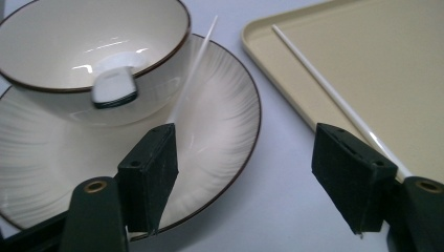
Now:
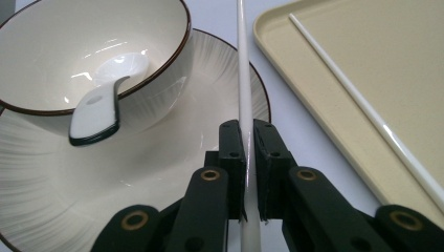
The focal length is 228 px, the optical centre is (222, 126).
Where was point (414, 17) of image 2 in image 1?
[377, 32]
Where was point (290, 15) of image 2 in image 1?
[273, 26]
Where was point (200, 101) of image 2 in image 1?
[194, 97]
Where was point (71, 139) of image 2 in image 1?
[95, 104]
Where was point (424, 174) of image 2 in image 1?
[392, 158]
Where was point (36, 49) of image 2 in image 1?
[41, 41]
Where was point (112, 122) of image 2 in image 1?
[132, 91]
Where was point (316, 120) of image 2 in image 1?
[300, 114]
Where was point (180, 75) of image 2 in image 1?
[182, 65]
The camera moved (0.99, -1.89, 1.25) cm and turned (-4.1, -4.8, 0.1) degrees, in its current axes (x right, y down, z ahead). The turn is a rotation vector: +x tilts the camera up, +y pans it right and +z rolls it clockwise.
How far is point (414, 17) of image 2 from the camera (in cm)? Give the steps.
Match in image 1: (377, 32)
Lens distortion: small
Without the rotation = (377, 32) rotated by (4.1, 4.8, -0.1) degrees = (413, 5)
Disparity in y = 5 - 17 = -12 px
Pixels from centre = 5 - 126 = -121 px
Depth = (focal length · move down - pixels from centre · move ahead) / disparity = (228 · (-1.89) - (-121) · 1.25) / (-12) = (-430.92 - (-151.25)) / (-12) = -279.67 / (-12) = 23.3 cm
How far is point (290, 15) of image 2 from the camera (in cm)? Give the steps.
Match in image 1: (273, 26)
Lens distortion: small
Without the rotation = (273, 26) rotated by (4.1, 4.8, -0.1) degrees = (296, 3)
Disparity in y = 3 - 15 = -12 px
Pixels from centre = 3 - 126 = -123 px
Depth = (focal length · move down - pixels from centre · move ahead) / disparity = (228 · (-1.89) - (-123) · 1.25) / (-12) = (-430.92 - (-153.75)) / (-12) = -277.17 / (-12) = 23.1 cm
